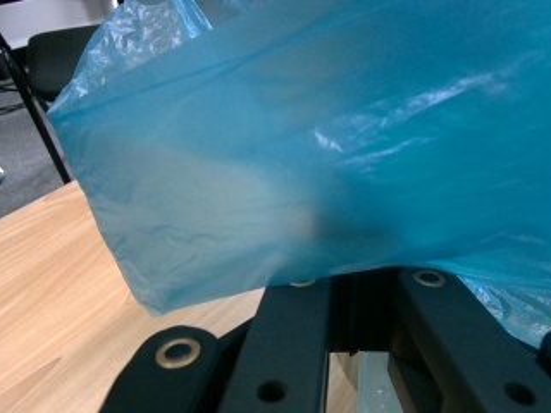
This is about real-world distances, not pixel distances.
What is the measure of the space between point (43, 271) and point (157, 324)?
136 millimetres

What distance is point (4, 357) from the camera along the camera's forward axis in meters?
0.32

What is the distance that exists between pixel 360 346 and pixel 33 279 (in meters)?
0.39

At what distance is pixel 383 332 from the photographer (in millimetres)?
81

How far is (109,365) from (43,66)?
0.99 metres

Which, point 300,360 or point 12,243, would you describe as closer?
point 300,360

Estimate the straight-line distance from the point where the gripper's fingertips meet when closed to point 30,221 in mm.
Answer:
429

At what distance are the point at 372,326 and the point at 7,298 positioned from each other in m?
0.39

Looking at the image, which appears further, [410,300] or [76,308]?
[76,308]

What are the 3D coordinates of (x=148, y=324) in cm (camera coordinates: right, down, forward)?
(-11.1, 10.5, 34.0)

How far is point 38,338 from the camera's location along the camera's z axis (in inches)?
13.17

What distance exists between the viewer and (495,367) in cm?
4.6

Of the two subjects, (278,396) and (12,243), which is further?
(12,243)

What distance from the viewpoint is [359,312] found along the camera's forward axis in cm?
8.0

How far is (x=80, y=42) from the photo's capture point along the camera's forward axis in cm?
113.2

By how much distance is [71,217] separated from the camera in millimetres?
432

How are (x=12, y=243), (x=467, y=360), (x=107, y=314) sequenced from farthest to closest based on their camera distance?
(x=12, y=243), (x=107, y=314), (x=467, y=360)

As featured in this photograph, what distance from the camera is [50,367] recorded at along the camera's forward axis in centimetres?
31.7

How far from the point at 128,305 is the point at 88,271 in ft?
0.20

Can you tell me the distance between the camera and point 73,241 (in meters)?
0.41

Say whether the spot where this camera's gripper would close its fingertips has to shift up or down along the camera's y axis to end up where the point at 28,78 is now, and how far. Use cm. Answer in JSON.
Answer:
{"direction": "up", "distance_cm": 33.6}

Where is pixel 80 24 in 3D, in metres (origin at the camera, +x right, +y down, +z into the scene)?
(-0.856, -0.801, 1.706)

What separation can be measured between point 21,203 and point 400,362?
150.2 cm

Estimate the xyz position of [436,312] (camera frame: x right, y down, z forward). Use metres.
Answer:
(0.026, 0.017, 0.059)

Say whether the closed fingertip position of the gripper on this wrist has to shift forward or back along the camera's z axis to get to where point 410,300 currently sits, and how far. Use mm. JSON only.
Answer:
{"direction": "back", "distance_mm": 47}

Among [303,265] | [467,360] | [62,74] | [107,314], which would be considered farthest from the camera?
[62,74]

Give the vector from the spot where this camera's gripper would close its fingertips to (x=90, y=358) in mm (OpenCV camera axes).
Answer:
(-172, 120, 209)
